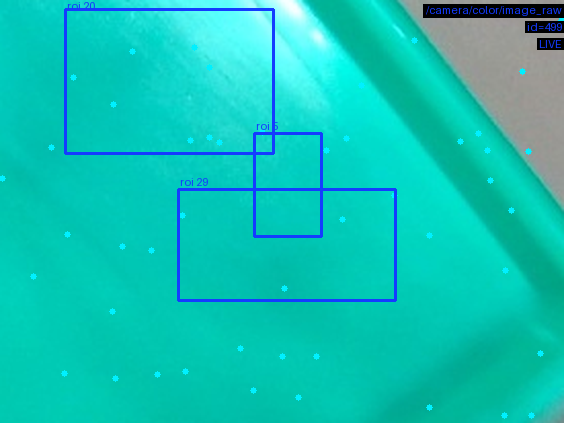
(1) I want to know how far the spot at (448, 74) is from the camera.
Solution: 0.231m.
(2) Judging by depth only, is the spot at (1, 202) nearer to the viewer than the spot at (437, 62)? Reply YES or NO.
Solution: NO.
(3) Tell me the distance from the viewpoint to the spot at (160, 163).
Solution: 0.271m.
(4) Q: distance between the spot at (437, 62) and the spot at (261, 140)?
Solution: 0.066m.
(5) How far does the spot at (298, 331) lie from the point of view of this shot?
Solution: 0.269m.
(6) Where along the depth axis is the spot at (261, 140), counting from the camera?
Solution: 0.265m.
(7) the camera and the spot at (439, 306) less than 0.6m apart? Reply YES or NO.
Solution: YES.
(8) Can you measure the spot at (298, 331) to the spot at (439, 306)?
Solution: 0.048m.
